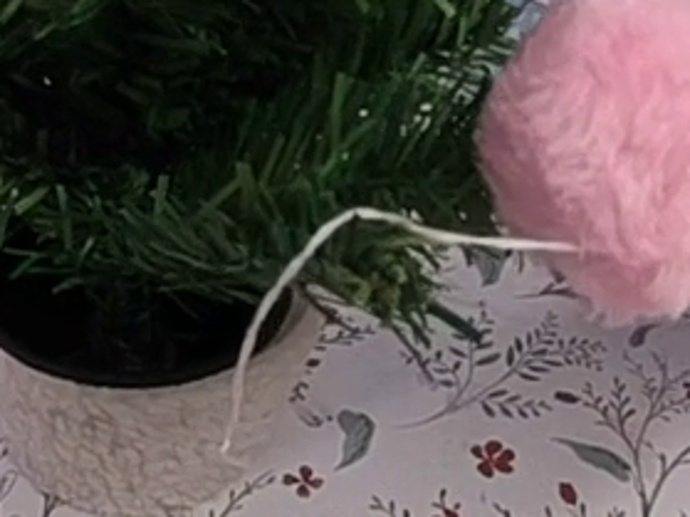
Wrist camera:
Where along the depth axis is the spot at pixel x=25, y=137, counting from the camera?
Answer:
7.0 inches
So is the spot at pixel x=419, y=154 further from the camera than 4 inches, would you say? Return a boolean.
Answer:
True
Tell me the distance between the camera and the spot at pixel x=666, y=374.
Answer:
13.4 inches
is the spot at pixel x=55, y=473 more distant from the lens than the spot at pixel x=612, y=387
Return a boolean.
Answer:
False
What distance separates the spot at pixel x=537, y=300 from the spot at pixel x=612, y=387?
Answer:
2.3 inches
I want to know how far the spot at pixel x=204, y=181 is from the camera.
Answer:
6.8 inches
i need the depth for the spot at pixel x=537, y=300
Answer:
14.6 inches
